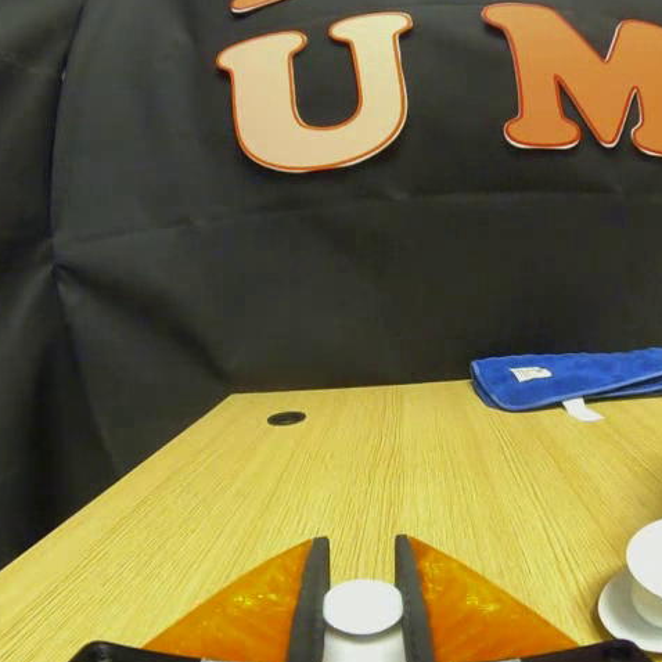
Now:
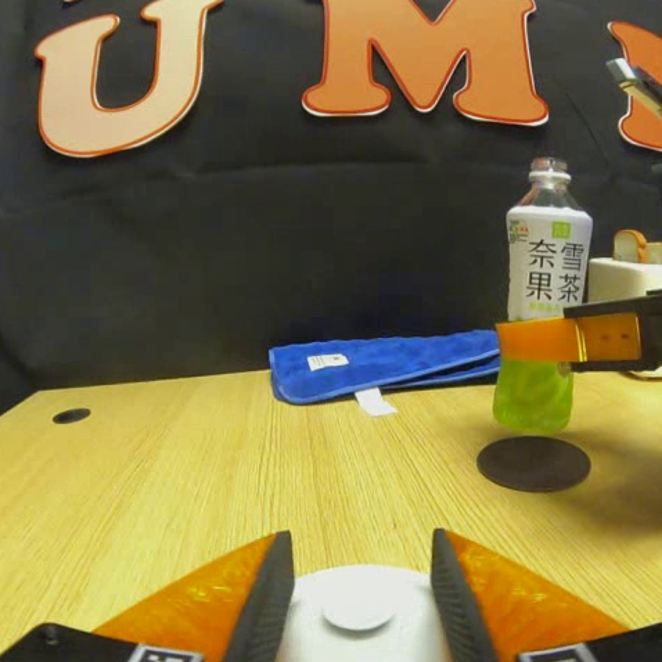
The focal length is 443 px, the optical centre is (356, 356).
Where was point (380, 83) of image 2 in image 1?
[569, 118]
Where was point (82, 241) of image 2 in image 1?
[293, 253]
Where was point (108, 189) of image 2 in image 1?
[318, 204]
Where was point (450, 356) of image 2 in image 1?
[640, 371]
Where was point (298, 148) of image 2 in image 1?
[500, 176]
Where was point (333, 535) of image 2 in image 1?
[599, 516]
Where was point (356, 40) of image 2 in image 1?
[543, 76]
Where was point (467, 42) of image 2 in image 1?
[635, 80]
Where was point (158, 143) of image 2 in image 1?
[369, 163]
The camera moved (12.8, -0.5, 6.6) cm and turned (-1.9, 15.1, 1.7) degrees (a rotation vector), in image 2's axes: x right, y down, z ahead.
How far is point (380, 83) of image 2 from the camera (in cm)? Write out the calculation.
In image 1: (569, 118)
Lens distortion: too large to triangulate
Depth ≈ 50.1 cm
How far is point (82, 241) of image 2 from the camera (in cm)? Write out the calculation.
In image 1: (293, 253)
Lens distortion: too large to triangulate
Depth ≈ 53.4 cm
